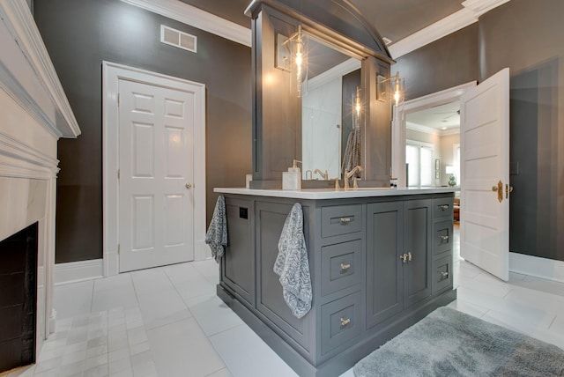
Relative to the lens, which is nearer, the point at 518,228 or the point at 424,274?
the point at 424,274

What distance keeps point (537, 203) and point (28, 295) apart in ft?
14.0

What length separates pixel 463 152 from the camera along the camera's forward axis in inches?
124

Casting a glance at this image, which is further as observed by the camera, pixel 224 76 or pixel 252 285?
pixel 224 76

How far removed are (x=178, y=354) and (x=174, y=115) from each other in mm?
2510

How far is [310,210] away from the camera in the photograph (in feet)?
3.99

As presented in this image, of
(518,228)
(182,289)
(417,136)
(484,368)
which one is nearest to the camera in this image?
(484,368)

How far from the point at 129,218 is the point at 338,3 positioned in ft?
9.71

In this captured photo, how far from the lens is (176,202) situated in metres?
3.00

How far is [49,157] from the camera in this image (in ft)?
4.89

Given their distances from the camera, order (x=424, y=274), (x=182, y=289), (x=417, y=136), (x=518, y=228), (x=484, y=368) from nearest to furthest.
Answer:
(x=484, y=368)
(x=424, y=274)
(x=182, y=289)
(x=518, y=228)
(x=417, y=136)

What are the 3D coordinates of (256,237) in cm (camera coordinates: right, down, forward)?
(-16, 32, 161)

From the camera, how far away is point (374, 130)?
2482 mm

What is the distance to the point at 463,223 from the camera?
314 cm

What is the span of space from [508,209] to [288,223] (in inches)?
98.9

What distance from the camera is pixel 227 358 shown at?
4.50 feet

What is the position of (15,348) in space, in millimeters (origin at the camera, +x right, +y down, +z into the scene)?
(-1386, 832, 1291)

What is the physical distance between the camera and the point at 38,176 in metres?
1.27

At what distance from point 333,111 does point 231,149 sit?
161 centimetres

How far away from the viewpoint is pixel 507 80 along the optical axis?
2.42m

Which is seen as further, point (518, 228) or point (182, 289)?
point (518, 228)

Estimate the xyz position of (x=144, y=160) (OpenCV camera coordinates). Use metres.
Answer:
(-1.56, -0.31, 2.81)

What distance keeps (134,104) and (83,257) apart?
5.54 ft
